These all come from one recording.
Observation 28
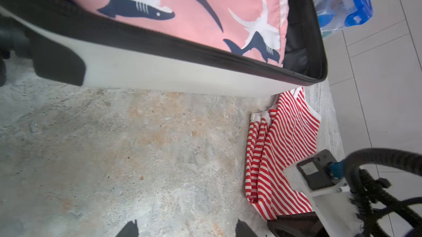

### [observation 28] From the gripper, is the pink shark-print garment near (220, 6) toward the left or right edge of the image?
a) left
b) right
b

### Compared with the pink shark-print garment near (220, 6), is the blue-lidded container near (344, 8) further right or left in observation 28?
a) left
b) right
b

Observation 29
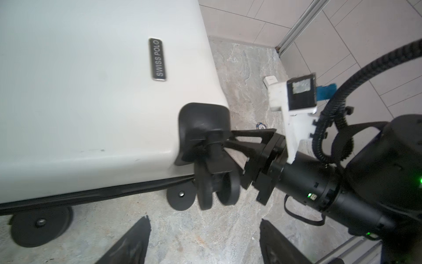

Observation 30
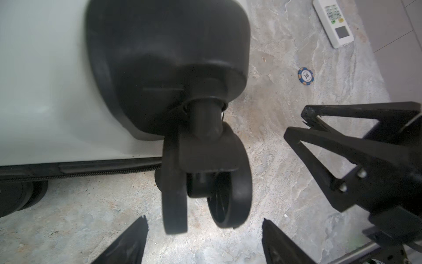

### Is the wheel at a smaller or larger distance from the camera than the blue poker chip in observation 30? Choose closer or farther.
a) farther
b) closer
b

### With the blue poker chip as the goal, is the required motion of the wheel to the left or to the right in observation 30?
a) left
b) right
b

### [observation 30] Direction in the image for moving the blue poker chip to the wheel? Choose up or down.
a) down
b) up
a

